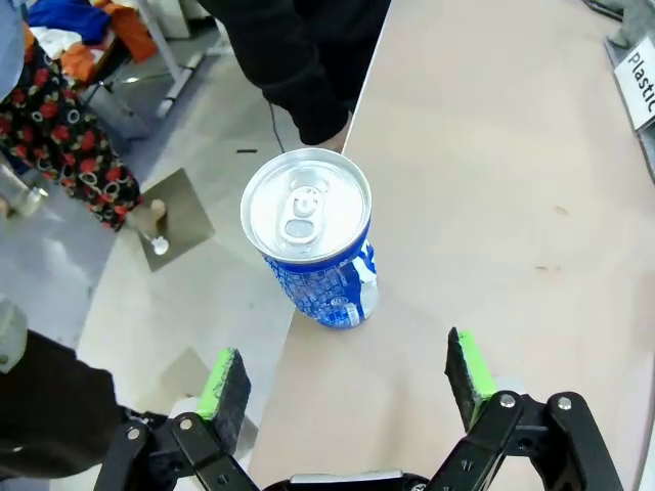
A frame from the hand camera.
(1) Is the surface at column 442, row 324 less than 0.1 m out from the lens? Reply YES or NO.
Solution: NO.
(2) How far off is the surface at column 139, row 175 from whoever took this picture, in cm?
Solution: ~146.0 cm.
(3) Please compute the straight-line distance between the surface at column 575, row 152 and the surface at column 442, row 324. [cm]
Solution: ~21.1 cm.
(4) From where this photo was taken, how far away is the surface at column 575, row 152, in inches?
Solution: ~11.1 in.
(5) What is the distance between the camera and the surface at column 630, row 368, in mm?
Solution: ~200 mm.
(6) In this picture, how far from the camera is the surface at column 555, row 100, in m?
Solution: ~0.310 m.
